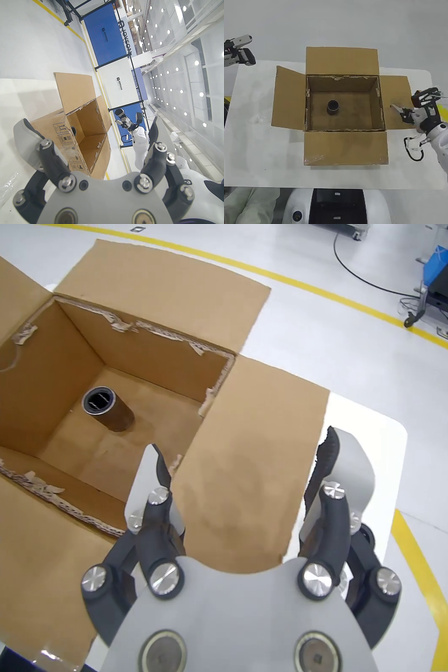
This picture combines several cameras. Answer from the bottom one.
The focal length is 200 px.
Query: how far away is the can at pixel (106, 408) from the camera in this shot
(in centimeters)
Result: Around 30.3cm.
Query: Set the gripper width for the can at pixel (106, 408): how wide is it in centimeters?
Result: Around 4.8cm.
